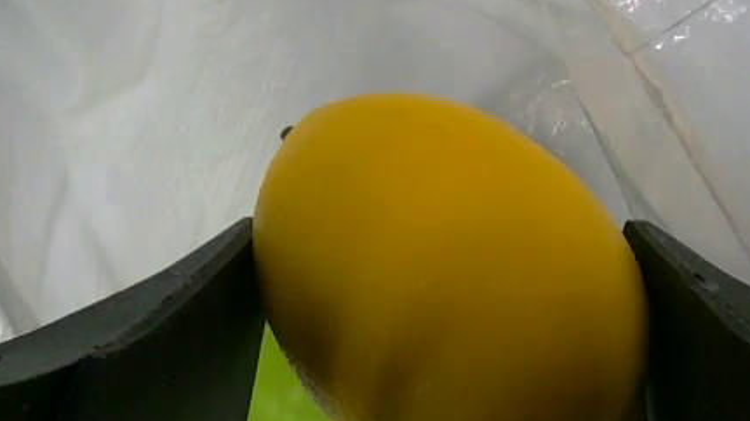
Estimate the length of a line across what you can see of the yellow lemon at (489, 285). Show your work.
True size ≈ 6.6 cm
Opposite edges: (270, 325), (633, 259)
Size in pixels = √((633 - 270)² + (325 - 259)²) = 369 px
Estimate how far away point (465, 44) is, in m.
0.297
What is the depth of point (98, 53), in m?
0.301
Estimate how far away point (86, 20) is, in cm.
30.2
